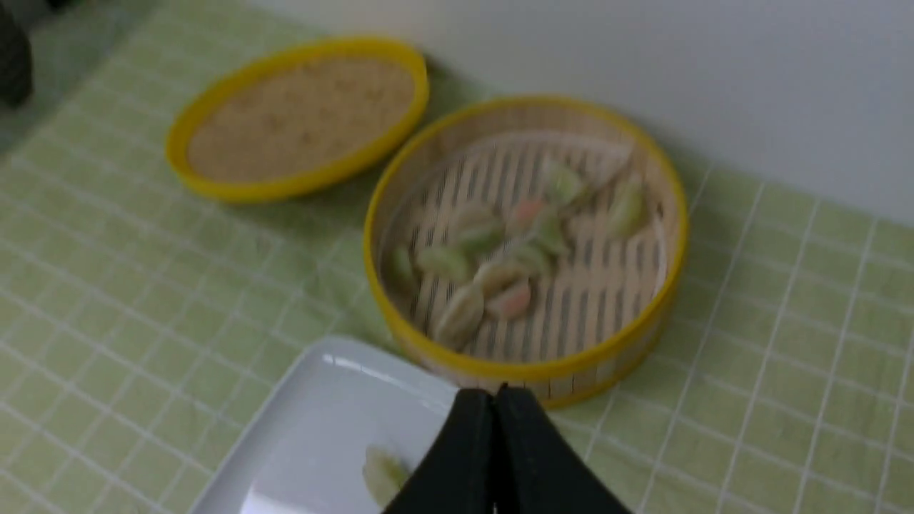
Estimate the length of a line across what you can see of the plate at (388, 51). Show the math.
Physical size ≈ 26.3 cm
Edges: (174, 169), (425, 72)
Size in the image = √((425 − 174)² + (169 − 72)²) = 269 px
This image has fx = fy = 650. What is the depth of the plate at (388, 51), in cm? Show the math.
Depth = focal length × physical size / size in the image = 650 × 26.3 / 269 = 63.6 cm
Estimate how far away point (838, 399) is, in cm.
49.0
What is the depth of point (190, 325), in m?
0.606
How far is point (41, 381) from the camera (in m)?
0.598
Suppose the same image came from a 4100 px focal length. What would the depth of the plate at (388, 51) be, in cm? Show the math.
Depth = focal length × physical size / size in the image = 4100 × 26.3 / 269 = 400.9 cm
